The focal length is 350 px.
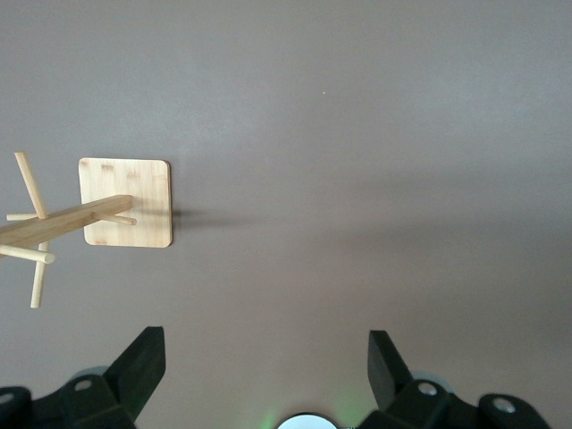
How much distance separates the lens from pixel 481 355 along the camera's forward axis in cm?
68.7

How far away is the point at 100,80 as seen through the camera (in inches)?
23.34

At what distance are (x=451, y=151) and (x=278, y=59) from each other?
0.341m

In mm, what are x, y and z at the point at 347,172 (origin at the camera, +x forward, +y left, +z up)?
(618, -104, 81)

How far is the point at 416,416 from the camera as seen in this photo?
9.5cm

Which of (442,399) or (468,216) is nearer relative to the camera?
(442,399)

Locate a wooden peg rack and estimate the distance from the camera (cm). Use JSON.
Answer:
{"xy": [125, 202], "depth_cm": 60.0}

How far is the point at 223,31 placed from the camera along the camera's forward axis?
1.882 ft

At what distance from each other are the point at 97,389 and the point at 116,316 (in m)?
0.658

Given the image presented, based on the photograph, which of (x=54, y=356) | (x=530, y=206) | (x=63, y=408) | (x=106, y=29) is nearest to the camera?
(x=63, y=408)

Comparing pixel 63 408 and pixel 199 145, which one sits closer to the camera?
pixel 63 408

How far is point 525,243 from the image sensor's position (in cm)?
63.9

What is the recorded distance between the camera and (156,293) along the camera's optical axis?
0.672 m

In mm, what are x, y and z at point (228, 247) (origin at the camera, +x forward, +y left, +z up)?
(650, 113, -54)

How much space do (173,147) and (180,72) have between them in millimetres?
126

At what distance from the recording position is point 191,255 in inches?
25.78

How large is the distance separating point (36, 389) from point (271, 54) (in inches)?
32.24

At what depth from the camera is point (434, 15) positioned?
22.17 inches
